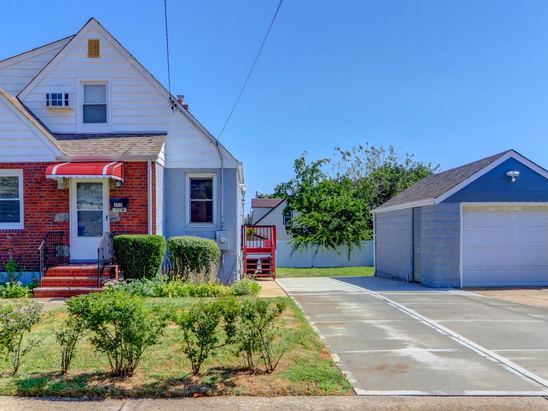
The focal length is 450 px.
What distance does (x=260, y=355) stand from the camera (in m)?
5.59

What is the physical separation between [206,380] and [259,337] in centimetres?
78

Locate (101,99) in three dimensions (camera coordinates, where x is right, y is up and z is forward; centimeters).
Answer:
(-525, 325, 1332)

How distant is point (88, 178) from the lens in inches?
454

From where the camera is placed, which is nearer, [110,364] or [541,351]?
[110,364]

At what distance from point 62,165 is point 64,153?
0.58m

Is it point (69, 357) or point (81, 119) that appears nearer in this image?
point (69, 357)

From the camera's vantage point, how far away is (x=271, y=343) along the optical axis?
624 cm

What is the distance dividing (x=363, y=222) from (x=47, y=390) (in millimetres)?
21864

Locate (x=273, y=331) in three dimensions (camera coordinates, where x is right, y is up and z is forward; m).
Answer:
(-0.02, -1.62, 5.76)

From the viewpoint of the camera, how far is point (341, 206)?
81.7ft

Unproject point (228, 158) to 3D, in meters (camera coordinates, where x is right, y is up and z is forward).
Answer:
(-1.37, 1.42, 13.45)

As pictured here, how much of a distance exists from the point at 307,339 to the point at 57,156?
8689 mm

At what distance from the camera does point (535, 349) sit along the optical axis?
662 centimetres

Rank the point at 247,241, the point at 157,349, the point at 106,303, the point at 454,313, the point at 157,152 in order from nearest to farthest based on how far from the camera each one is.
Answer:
the point at 106,303 → the point at 157,349 → the point at 454,313 → the point at 157,152 → the point at 247,241

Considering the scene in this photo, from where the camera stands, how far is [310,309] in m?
9.48

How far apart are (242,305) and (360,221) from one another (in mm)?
20117

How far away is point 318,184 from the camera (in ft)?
86.4

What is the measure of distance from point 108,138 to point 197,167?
2.74 metres

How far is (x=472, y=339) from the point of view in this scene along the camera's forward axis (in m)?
7.09

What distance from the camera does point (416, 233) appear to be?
575 inches

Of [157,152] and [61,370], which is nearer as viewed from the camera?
[61,370]

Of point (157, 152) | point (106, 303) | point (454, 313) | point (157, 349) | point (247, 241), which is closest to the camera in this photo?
point (106, 303)
